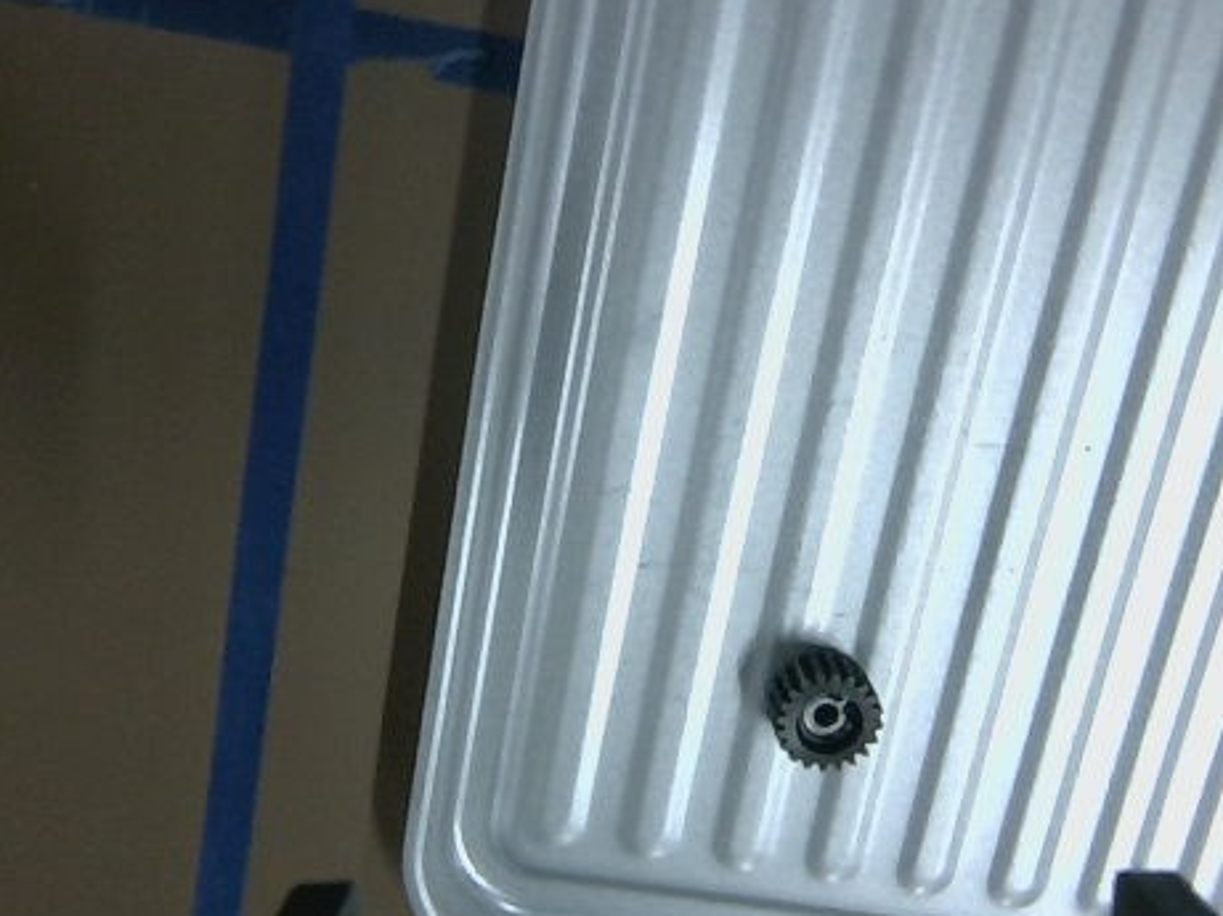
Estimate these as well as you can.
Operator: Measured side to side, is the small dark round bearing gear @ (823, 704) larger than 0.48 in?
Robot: yes
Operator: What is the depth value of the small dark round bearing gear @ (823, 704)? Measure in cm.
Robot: 24.7 cm
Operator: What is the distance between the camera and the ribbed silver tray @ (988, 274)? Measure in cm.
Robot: 23.3 cm
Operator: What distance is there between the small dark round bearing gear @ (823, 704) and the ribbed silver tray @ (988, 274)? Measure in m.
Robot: 0.090 m
